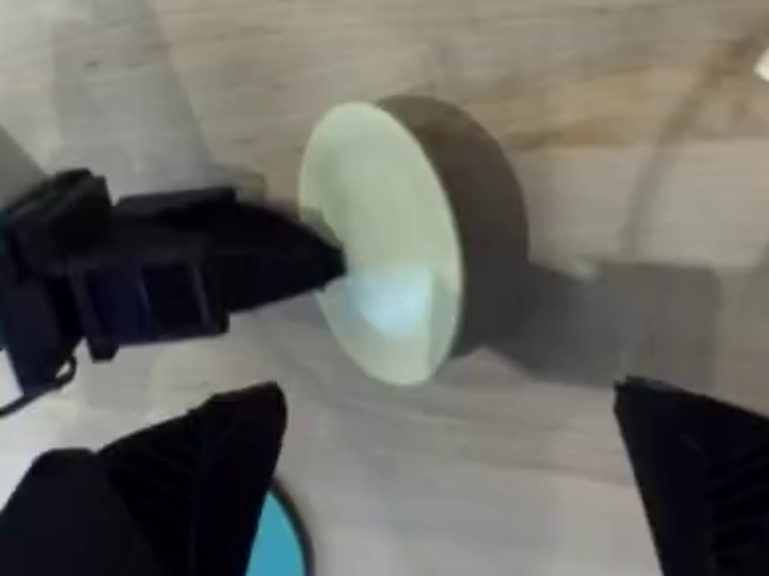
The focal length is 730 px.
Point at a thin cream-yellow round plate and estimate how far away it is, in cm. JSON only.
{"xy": [371, 189], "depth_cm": 29.2}
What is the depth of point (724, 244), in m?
0.26
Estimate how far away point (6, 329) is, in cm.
26.2
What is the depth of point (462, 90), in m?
0.29
